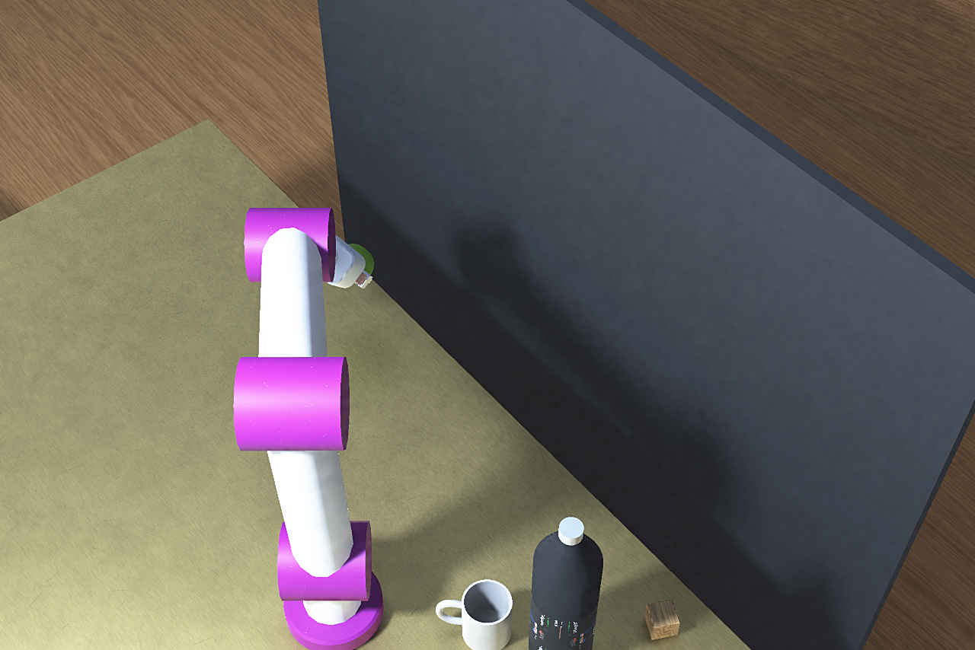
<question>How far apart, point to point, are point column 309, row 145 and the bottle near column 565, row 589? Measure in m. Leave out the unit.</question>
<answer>2.44</answer>
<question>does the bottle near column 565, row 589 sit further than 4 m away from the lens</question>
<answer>No</answer>
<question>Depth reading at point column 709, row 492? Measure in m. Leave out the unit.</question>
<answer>2.31</answer>
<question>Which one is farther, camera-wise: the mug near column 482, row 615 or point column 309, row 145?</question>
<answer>point column 309, row 145</answer>
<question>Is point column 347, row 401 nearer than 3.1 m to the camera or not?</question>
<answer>Yes</answer>
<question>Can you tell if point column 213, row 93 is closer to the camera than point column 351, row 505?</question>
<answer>No</answer>
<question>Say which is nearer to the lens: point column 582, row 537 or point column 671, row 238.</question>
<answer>point column 582, row 537</answer>
